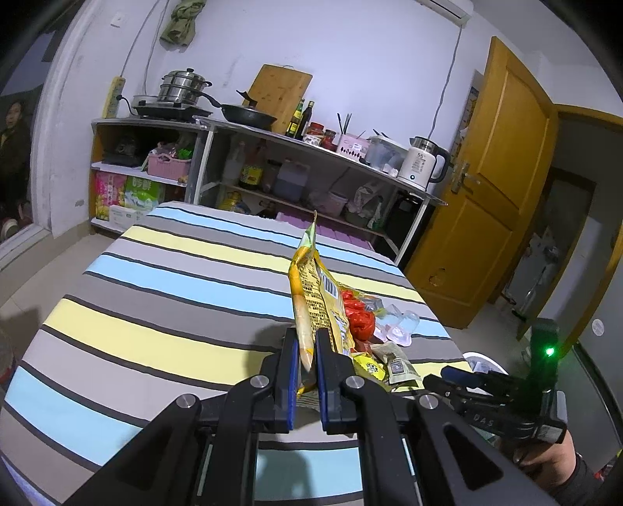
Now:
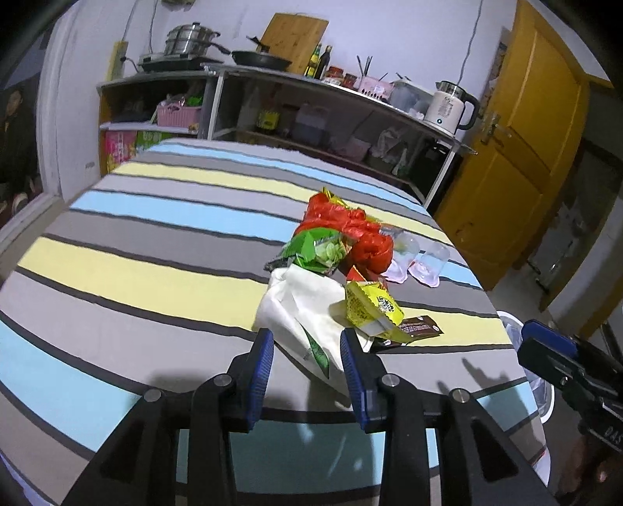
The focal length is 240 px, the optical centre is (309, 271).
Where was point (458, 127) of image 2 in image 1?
[429, 180]
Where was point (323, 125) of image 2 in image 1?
[304, 182]
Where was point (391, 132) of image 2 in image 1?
[367, 189]
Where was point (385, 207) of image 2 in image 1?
[365, 274]
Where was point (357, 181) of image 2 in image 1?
[339, 249]
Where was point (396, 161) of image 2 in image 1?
[371, 215]
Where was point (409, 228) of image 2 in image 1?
[385, 292]
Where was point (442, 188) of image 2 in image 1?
[415, 239]
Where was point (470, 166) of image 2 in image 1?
[441, 216]
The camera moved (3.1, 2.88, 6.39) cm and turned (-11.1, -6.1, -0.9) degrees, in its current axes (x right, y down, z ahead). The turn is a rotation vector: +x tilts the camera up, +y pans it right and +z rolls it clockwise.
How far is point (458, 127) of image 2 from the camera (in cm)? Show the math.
Same point in image 1: (429, 180)
Lens distortion: too large to triangulate
Estimated depth: about 71.9 cm
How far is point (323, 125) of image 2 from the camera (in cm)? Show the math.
Same point in image 1: (304, 182)
Lens distortion: too large to triangulate
Estimated depth: about 103.6 cm
